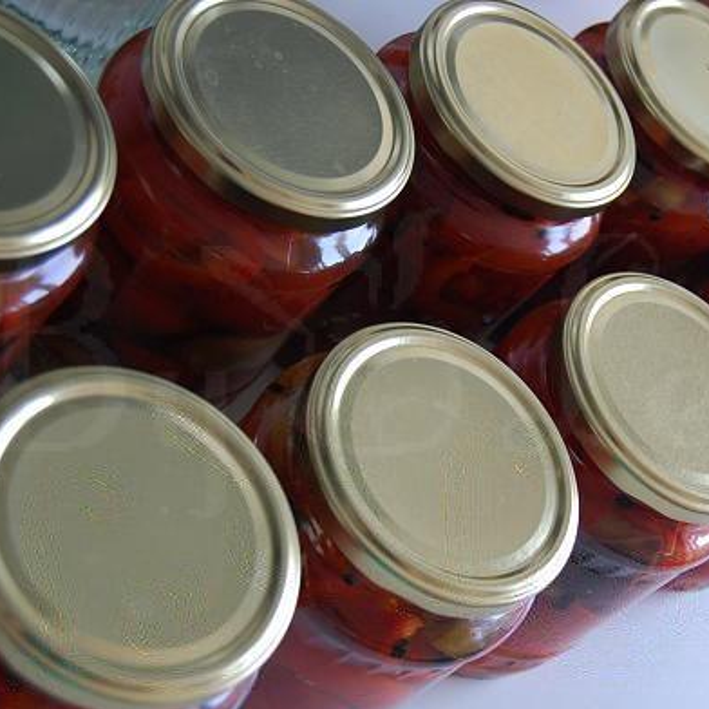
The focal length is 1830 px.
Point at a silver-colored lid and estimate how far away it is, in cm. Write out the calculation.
Position in the image: (442, 471)
Edge pixels: (344, 340), (532, 594)
Size in the image = √((532 − 344)² + (594 − 340)²) = 316 px
Physical size ≈ 8.5 cm
Depth = focal length × physical size / size in the image = 1830 × 8.5 / 316 = 49.2 cm
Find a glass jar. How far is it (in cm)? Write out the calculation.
Position in the image: (639, 447)
Edge pixels: (559, 653), (675, 288)
Size in the image = √((675 − 559)² + (653 − 288)²) = 383 px
Physical size ≈ 11.6 cm
Depth = focal length × physical size / size in the image = 1830 × 11.6 / 383 = 55.4 cm
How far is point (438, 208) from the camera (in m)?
0.55
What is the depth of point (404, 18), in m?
0.67
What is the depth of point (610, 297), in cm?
56.1
